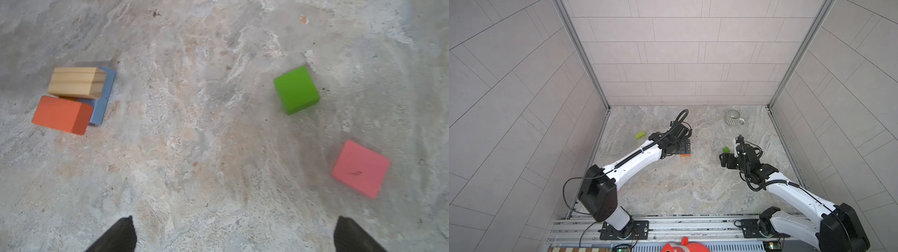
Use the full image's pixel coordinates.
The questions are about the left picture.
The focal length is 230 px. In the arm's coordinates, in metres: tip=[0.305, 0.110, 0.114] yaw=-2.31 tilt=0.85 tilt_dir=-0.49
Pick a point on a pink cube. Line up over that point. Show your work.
Pink cube: at (360, 169)
Going straight down, the gripper lands at: (264, 211)
Error right in the picture ≈ 0.074 m
Error up in the picture ≈ 0.028 m
Picture right, in the arm's axes = (cos(yaw), sin(yaw)) = (cos(-2.31), sin(-2.31)) = (-0.674, -0.739)
Picture up, in the arm's axes = (-sin(yaw), cos(yaw)) = (0.739, -0.674)
Move = error right * picture right + error up * picture up = 0.074 * (-0.674, -0.739) + 0.028 * (0.739, -0.674) = (-0.029, -0.074) m
Goal = tip + move = (0.305, 0.110) + (-0.029, -0.074) = (0.276, 0.036) m
Length of the move = sqrt((-0.029)^2 + (-0.074)^2) = 0.079 m
Lined up already (within 0.02 m)? 0.079 >= 0.02, so no
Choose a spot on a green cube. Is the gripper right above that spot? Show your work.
Green cube: at (295, 90)
Going straight down, the gripper lands at: (264, 211)
Error right in the picture ≈ 0.035 m
Error up in the picture ≈ 0.090 m
Picture right, in the arm's axes = (cos(yaw), sin(yaw)) = (cos(-2.31), sin(-2.31)) = (-0.674, -0.739)
Picture up, in the arm's axes = (-sin(yaw), cos(yaw)) = (0.739, -0.674)
Move = error right * picture right + error up * picture up = 0.035 * (-0.674, -0.739) + 0.090 * (0.739, -0.674) = (0.043, -0.087) m
Goal = tip + move = (0.305, 0.110) + (0.043, -0.087) = (0.348, 0.023) m
Length of the move = sqrt(0.043^2 + (-0.087)^2) = 0.097 m
Lined up (within 0.02 m)? 0.097 >= 0.02, so no
